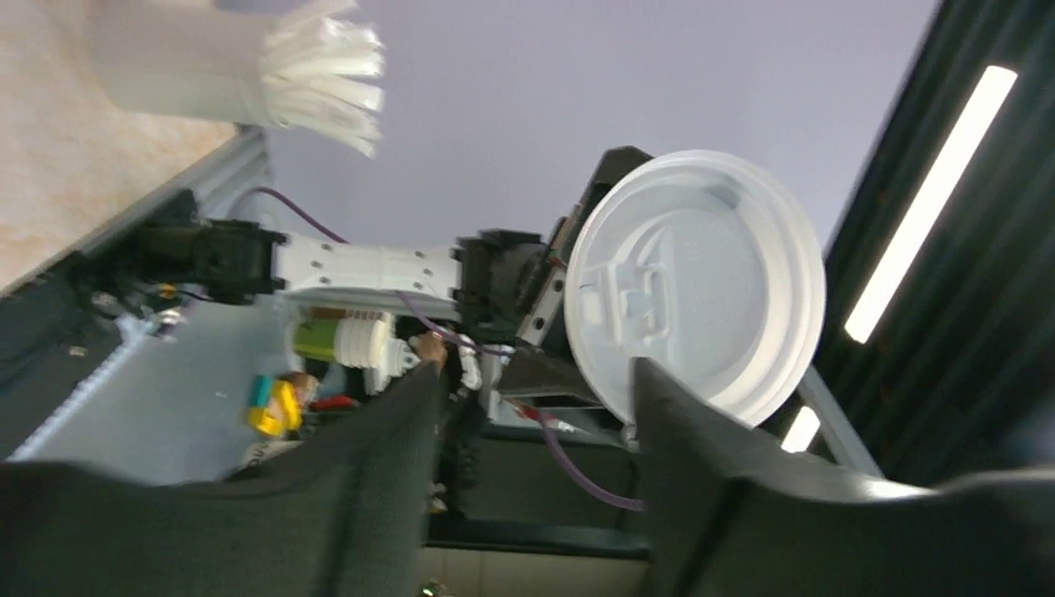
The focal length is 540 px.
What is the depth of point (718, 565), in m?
0.07
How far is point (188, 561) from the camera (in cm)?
4.5
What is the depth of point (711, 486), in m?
0.08
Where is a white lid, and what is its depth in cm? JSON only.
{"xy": [697, 268], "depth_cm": 17.9}
